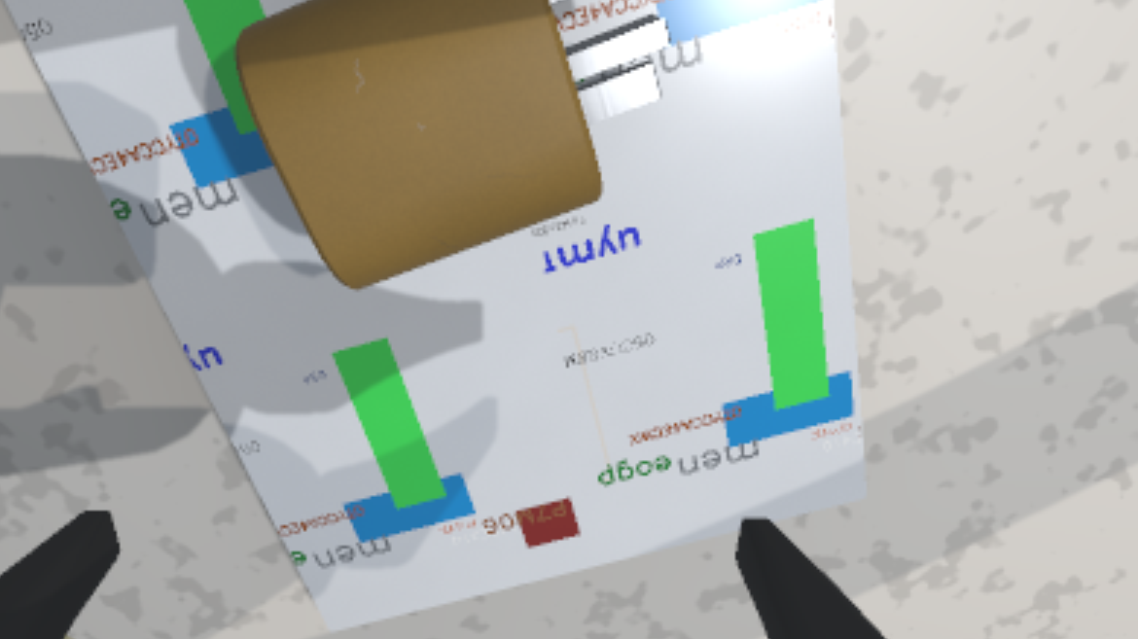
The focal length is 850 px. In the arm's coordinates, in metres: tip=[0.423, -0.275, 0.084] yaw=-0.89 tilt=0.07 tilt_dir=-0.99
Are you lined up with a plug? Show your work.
Plug: at (442, 100)
Going straight down, the gripper lands at: (428, 308)
Gap right in the picture ≈ 0.004 m
Gap up in the picture ≈ 0.052 m
Picture right, in the arm's axes = (cos(yaw), sin(yaw)) = (cos(-0.89), sin(-0.89)) = (0.629, -0.777)
Picture up, in the arm's axes = (-sin(yaw), cos(yaw)) = (0.777, 0.629)
Move = gap right × picture right + gap up × picture up = 0.004 × (0.629, -0.777) + 0.052 × (0.777, 0.629) = (0.043, 0.030) m
Goal = tip + move = (0.423, -0.275) + (0.043, 0.030) = (0.466, -0.245) m
Distance to move = √(0.043² + 0.030²) = 0.052 m
Lined up (within 0.02 m)? 0.052 ≥ 0.02, so no
